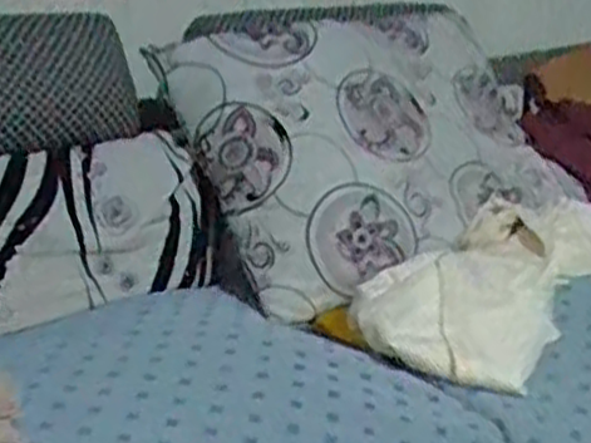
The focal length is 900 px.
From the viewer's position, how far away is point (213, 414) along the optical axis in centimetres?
105.2

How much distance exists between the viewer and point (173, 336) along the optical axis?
3.995ft

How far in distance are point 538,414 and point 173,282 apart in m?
0.64

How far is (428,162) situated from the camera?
5.209 ft

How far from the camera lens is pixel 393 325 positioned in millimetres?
1309

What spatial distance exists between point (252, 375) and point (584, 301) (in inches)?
22.18

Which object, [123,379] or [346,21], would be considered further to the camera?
[346,21]

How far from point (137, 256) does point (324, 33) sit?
1.725ft

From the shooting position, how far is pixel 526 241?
1520 mm

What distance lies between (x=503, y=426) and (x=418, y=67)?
2.529 ft

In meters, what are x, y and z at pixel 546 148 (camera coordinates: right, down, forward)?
(0.496, -0.145, 1.830)

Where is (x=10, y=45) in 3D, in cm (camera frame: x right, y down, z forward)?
(-37.5, -23.2, 116.2)

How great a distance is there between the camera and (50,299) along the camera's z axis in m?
1.35

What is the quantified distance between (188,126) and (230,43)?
16.3 centimetres

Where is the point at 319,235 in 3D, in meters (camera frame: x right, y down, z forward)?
(0.038, 0.022, 1.452)

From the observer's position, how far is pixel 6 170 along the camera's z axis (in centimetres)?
133.5

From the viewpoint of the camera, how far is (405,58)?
5.616 feet

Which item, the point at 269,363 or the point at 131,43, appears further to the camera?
the point at 131,43

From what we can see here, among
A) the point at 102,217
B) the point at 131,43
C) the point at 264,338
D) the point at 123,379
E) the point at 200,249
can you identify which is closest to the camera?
the point at 123,379

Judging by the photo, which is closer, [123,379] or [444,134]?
[123,379]

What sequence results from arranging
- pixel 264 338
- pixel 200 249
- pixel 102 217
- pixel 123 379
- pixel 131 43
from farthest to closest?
pixel 131 43 → pixel 200 249 → pixel 102 217 → pixel 264 338 → pixel 123 379

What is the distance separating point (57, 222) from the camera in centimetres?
134.1

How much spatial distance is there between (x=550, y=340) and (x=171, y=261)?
0.62 m
